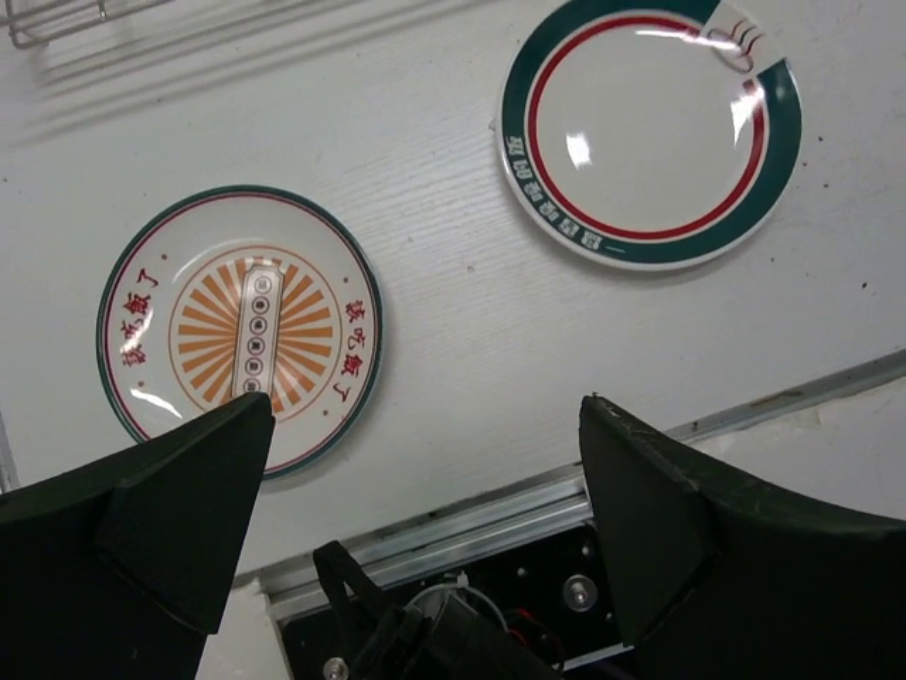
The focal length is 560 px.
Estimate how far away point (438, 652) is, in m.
0.20
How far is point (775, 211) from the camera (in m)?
0.33
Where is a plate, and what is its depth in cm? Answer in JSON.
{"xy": [649, 123], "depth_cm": 34.4}
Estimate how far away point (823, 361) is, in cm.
32.6
